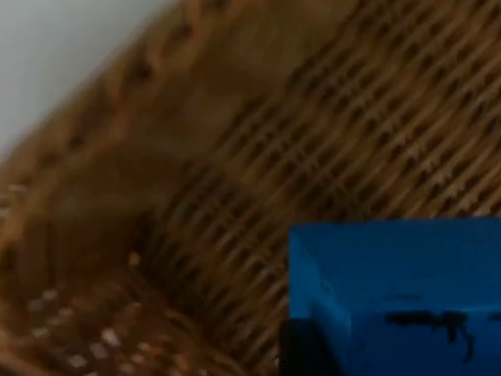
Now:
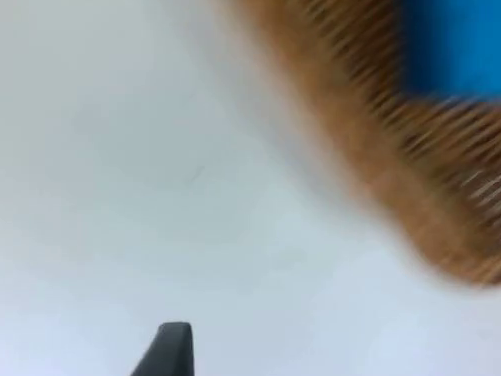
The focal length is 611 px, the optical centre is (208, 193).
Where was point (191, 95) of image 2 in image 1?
out of view
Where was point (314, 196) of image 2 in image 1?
out of view
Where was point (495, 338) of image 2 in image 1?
out of view
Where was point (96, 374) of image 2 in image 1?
out of view
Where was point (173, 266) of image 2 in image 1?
out of view
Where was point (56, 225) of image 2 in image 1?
out of view
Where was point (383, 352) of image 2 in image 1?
out of view
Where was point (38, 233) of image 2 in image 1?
out of view
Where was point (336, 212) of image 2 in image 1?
out of view
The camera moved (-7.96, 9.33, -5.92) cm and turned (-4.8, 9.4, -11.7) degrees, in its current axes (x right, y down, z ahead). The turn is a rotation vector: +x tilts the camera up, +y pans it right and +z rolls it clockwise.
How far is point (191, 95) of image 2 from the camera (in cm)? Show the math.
Match in image 1: out of view, so can't triangulate
Depth by eye ~ 26.4 cm
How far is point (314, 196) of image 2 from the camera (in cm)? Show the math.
Match in image 1: out of view, so can't triangulate
Depth by eye ~ 27.5 cm
